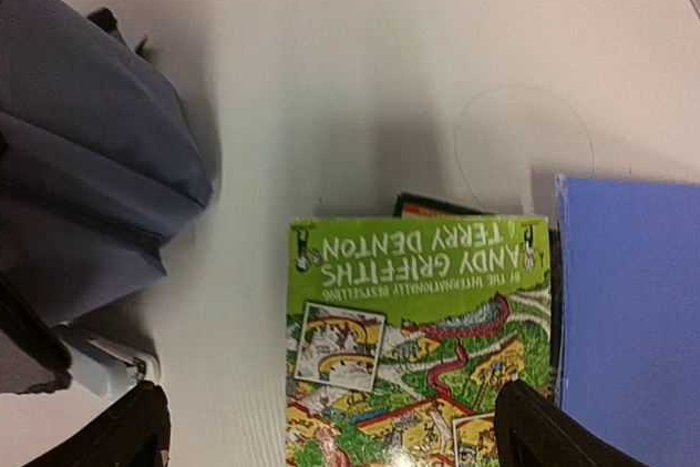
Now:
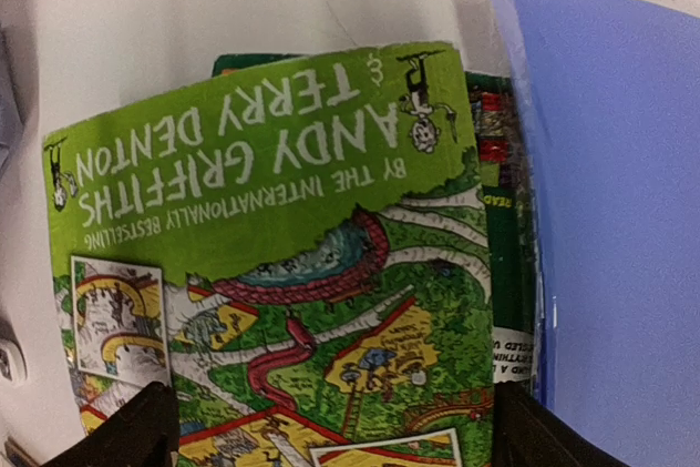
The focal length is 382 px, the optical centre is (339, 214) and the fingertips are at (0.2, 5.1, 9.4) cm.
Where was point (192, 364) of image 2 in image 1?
[392, 371]
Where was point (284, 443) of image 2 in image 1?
[438, 417]
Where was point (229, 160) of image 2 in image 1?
[436, 262]
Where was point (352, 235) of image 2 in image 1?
[493, 305]
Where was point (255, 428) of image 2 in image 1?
[423, 409]
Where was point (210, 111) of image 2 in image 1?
[427, 235]
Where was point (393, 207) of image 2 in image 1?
[513, 294]
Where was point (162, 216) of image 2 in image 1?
[390, 286]
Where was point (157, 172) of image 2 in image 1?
[390, 262]
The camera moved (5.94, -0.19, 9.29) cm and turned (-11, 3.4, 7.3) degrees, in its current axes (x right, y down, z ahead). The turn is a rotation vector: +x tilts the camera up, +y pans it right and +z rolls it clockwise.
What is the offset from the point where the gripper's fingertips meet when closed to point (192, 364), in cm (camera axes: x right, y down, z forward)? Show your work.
Match in image 1: (392, 371)
Lens distortion: too large to triangulate
Depth: about 9.1 cm
Right of the camera: about -3.9 cm
Down from the camera: about 4.0 cm
Offset = (right, down, depth) - fingertips = (-3.9, 4.0, 9.1) - (0.2, 5.1, 9.4) = (-4.1, -1.1, -0.3) cm
Would closing now pinch that exact spot? maybe
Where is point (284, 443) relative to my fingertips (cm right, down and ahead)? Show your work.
Match in image 1: (438, 417)
Lens distortion: too large to triangulate
Depth: about 8.8 cm
Right of the camera: about -1.5 cm
Down from the camera: about 6.0 cm
Offset = (right, down, depth) - fingertips = (-1.5, 6.0, 8.8) - (0.2, 5.1, 9.4) = (-1.7, 0.9, -0.6) cm
Would closing now pinch that exact spot? yes
